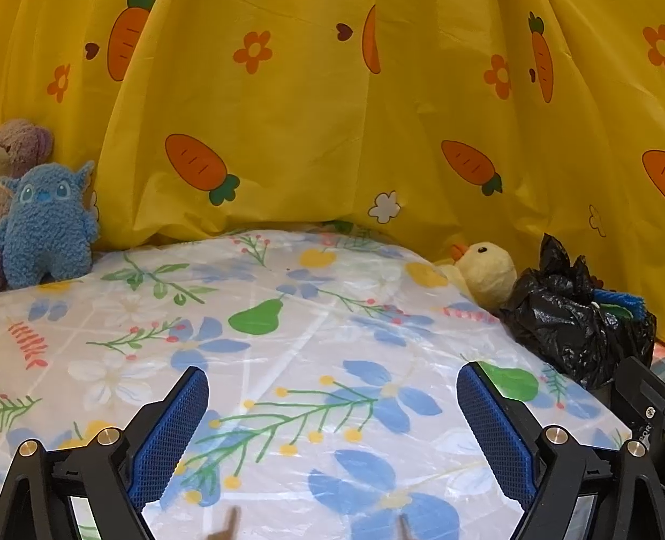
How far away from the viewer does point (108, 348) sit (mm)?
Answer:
277 millimetres
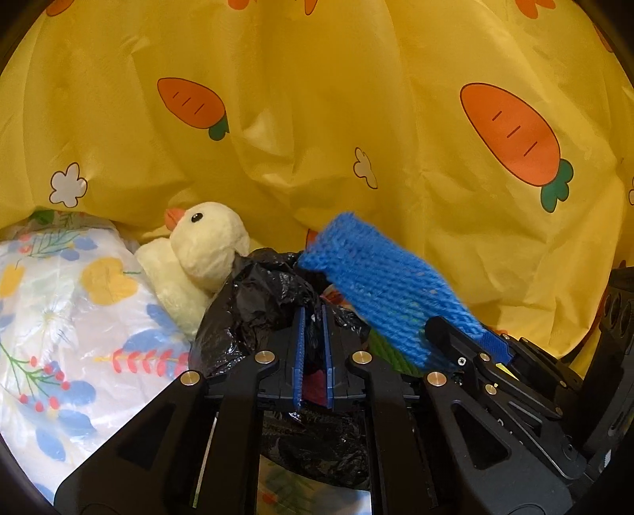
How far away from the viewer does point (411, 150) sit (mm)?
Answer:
255 millimetres
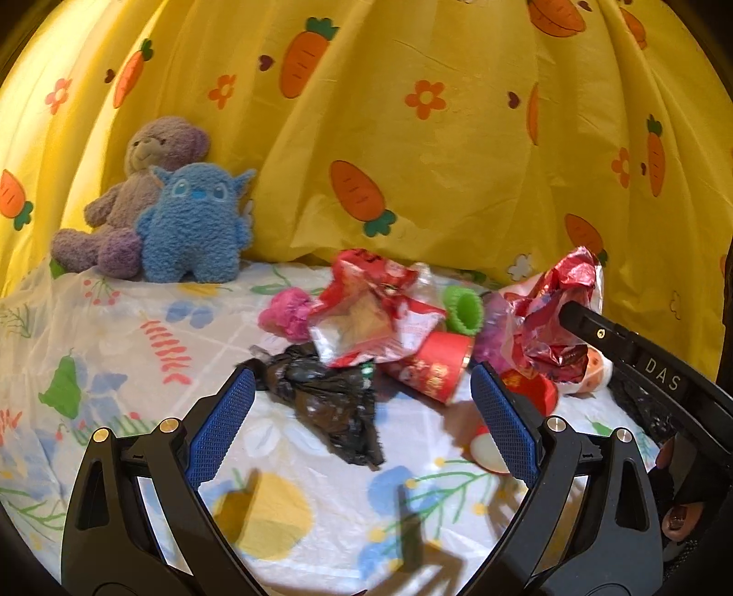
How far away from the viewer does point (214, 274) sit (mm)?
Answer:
387 millimetres
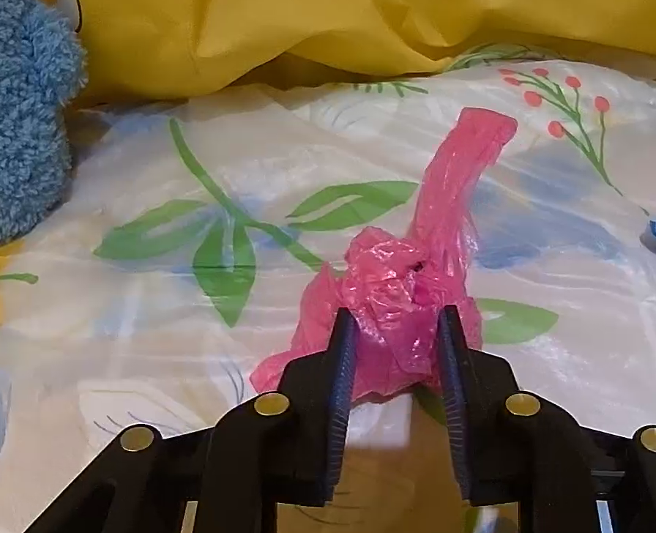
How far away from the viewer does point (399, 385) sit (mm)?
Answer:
134 millimetres
